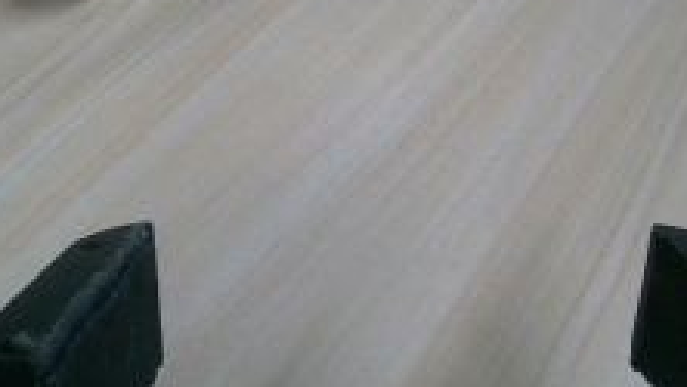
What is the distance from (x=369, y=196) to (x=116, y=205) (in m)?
0.058

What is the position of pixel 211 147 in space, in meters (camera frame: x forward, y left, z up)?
(0.162, 0.031, 0.011)

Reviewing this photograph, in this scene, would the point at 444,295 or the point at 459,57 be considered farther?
the point at 459,57

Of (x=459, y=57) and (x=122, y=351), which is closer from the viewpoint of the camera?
(x=122, y=351)

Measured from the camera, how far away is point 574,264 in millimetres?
150

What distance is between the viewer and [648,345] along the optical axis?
91 mm

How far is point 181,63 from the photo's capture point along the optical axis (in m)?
0.175

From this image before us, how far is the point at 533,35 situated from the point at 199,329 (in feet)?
0.398

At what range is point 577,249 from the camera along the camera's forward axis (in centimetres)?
15.2

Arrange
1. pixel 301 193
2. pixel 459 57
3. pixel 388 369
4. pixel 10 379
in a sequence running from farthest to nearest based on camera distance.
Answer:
pixel 459 57
pixel 301 193
pixel 388 369
pixel 10 379

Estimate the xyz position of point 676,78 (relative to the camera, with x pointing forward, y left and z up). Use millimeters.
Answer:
(184, -90, 31)

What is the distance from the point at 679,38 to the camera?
19.2 cm

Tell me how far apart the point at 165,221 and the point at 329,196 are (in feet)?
0.123

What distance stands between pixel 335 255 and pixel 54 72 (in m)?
0.087

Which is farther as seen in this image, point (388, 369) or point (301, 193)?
point (301, 193)

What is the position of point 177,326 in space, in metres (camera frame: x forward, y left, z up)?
(0.136, 0.034, -0.027)

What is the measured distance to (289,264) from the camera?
0.478 ft

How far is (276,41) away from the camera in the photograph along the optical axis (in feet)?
0.596

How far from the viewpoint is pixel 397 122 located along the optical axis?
0.555ft

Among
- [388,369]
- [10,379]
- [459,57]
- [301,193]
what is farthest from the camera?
[459,57]

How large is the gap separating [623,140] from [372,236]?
0.233ft

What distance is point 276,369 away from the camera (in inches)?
5.22

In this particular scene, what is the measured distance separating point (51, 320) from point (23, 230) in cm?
8.7
